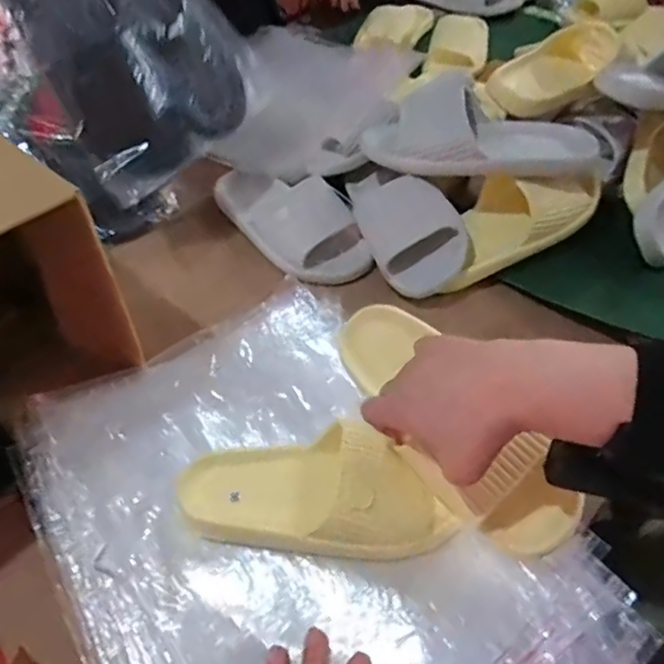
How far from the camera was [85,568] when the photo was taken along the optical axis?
42.3cm

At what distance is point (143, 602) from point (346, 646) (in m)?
0.152

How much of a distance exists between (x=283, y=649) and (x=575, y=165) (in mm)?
576

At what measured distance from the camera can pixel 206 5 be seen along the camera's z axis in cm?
67.5

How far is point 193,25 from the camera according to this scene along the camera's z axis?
64.6 cm

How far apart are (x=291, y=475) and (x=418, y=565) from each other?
0.123 m

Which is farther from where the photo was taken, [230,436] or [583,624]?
[230,436]

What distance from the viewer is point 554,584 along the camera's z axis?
1.390ft

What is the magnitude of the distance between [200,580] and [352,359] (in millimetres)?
217

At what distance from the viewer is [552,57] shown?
774 millimetres

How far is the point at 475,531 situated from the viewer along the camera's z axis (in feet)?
1.463

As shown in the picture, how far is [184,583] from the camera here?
434 mm

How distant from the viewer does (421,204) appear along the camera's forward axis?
2.171 feet

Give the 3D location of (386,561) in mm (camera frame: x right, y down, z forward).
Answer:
(42, 178, 441)

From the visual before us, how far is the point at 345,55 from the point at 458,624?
0.957 m

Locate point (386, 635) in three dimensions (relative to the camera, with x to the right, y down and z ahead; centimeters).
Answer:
(4.0, 22.1, 41.4)

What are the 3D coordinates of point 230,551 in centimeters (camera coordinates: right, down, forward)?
(-8.1, 17.5, 45.4)

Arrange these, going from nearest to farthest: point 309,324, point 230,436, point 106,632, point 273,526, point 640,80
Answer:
point 106,632 → point 273,526 → point 230,436 → point 309,324 → point 640,80

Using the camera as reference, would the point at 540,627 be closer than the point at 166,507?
Yes

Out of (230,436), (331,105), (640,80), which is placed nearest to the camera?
(230,436)

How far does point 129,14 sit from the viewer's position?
1.959ft

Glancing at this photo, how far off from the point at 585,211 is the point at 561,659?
489 millimetres

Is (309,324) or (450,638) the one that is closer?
(450,638)
